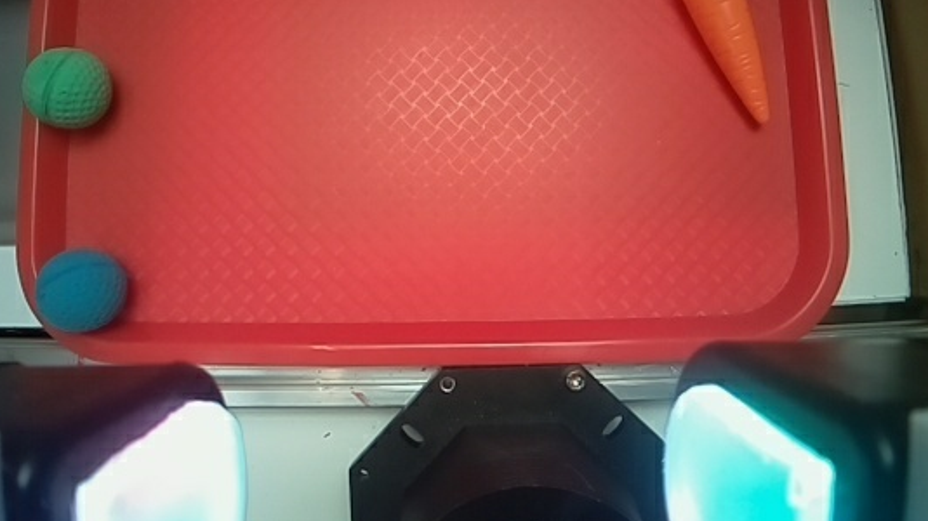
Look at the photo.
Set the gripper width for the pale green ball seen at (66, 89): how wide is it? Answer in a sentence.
The pale green ball seen at (66, 89) is approximately 0.045 meters in width.

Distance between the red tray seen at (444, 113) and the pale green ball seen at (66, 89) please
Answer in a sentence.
In the real scene, the red tray and the pale green ball seen at (66, 89) are separated by 0.200 meters, point to point.

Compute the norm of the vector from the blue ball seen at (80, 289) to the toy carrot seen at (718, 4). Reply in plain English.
Straight-line distance, the blue ball seen at (80, 289) to the toy carrot: 0.359 meters.

